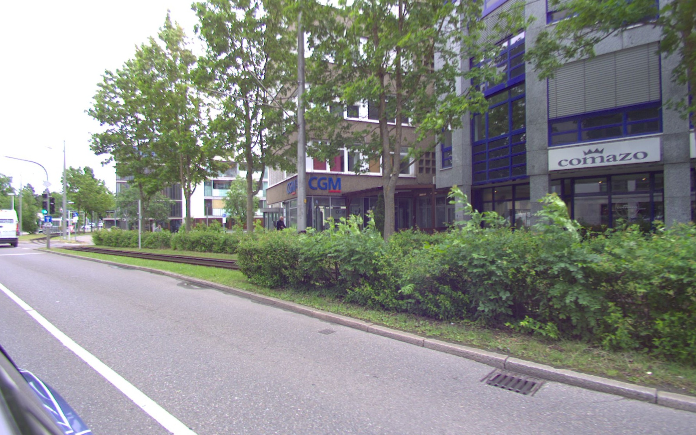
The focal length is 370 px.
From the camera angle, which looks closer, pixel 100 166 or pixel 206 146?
pixel 206 146

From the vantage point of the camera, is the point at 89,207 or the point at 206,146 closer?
the point at 206,146

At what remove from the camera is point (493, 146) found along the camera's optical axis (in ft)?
52.0

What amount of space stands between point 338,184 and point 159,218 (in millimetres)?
34554

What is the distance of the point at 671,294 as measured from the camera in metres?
3.68

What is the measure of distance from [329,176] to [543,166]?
39.6ft

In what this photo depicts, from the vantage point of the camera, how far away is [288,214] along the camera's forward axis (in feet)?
85.4

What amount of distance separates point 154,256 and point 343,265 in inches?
698

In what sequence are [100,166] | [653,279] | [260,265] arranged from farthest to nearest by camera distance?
[100,166] → [260,265] → [653,279]

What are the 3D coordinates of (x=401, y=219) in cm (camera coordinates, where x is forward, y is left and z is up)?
(2503, -361, -14)

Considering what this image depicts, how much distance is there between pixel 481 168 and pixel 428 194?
3.35 m

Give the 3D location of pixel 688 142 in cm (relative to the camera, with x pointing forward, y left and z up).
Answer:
(1083, -993, 213)

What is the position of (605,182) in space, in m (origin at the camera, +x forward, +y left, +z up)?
(14.59, -10.12, 1.34)

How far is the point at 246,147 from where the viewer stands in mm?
16662

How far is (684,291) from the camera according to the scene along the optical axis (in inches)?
151

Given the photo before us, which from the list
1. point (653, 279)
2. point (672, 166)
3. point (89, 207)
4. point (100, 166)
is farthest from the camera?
point (89, 207)

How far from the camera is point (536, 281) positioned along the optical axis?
4.74m

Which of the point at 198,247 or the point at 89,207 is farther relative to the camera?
the point at 89,207

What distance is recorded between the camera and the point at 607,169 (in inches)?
474

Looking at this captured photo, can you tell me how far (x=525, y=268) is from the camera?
15.0 feet

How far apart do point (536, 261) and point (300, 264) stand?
426cm

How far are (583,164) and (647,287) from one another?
9.98 m

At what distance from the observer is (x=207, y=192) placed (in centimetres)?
5168
